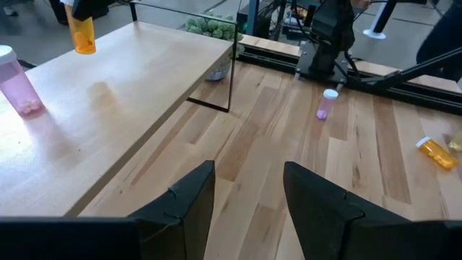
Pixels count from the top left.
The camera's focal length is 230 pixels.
Q1. do i go right to grab the orange medicine bottle located at 82,35? True or false?
A1. false

Q2. How far forward is the orange medicine bottle located at 82,35, measured from the fingertips along where the gripper points? Roughly is fine.
A2. Moving straight along its axis, the tool tip reaches the level of the orange medicine bottle located at 82,35 after 0.21 m.

Q3. My hand camera: how far up or down to the orange medicine bottle located at 82,35 from my aim? Roughly is fine.
A3. The gripper's vertical error to the orange medicine bottle located at 82,35, expressed in its own frame, is 0.07 m up.

